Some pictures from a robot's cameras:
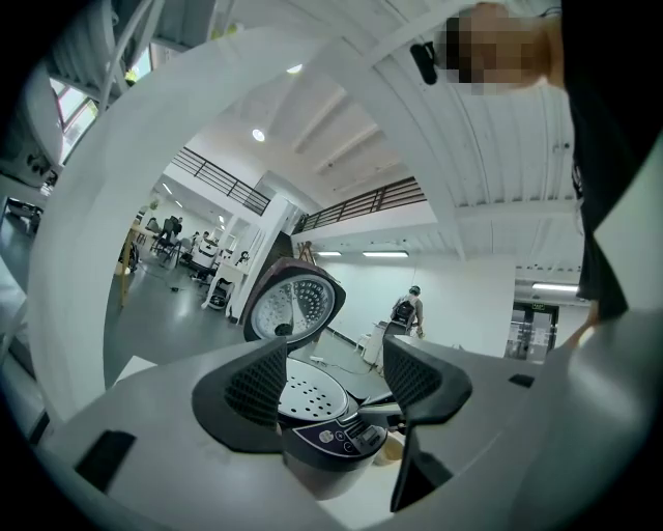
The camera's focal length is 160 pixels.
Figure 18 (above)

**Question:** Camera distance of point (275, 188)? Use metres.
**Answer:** 6.73

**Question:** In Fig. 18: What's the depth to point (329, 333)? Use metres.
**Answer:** 3.93

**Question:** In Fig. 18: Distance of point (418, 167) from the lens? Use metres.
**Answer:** 1.36

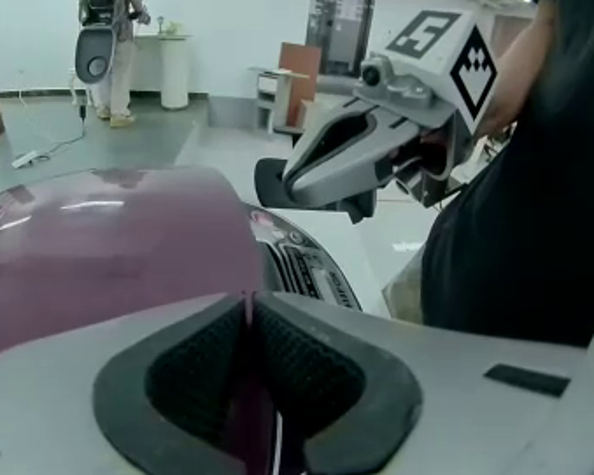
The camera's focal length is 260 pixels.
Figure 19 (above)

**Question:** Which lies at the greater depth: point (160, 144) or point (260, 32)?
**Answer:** point (260, 32)

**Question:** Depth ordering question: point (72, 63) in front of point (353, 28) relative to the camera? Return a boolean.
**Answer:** True

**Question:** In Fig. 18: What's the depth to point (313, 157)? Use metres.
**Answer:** 6.31

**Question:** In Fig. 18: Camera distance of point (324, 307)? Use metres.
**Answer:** 0.44

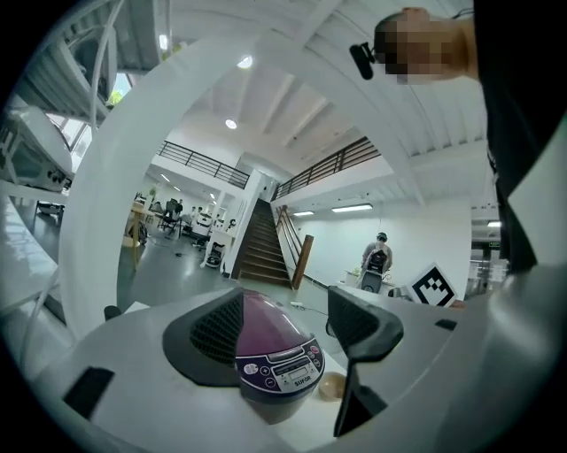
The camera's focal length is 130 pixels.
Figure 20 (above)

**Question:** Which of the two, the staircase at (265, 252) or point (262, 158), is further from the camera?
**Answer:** point (262, 158)

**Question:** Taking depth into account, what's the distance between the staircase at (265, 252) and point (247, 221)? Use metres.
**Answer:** 1.24

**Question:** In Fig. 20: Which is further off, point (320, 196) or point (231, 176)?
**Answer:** point (231, 176)

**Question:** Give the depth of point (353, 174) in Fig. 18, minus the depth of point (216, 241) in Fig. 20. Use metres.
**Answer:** 4.09

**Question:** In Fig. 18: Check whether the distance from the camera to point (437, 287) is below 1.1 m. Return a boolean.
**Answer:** False

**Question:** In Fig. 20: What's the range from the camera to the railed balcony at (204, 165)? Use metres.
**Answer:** 5.25

